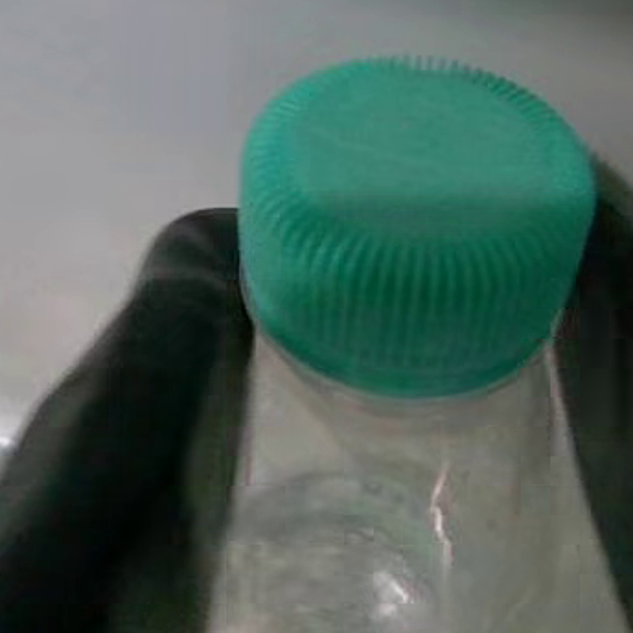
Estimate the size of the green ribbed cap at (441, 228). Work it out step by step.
Physical span ≈ 3.4 cm
Edge pixels: (240, 228), (587, 228)
Span in the image = 587 - 240 = 347 px
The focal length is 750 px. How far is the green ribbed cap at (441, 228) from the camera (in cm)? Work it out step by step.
Depth = focal length * physical span / span in the image = 750 * 3.4 / 347 = 7.3 cm
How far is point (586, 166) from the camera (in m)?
0.076
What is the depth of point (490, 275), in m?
0.066
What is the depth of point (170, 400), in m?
0.066
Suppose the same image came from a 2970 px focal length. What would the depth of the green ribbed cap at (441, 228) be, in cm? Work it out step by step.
Depth = focal length * physical span / span in the image = 2970 * 3.4 / 347 = 29.1 cm
